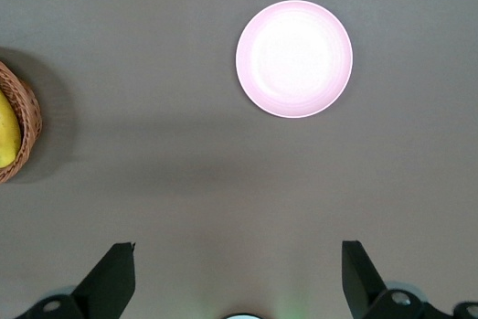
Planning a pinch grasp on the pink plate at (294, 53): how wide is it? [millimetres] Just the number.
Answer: 197
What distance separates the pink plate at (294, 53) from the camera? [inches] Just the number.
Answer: 23.9
